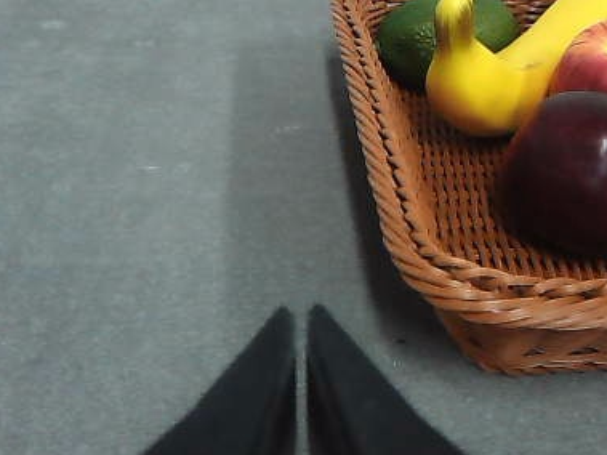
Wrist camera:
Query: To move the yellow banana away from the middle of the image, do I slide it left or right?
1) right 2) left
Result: 1
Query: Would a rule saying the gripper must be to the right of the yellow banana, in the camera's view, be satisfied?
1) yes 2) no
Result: 2
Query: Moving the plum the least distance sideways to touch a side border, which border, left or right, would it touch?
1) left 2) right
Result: 2
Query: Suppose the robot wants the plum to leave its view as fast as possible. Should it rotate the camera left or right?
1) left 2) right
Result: 1
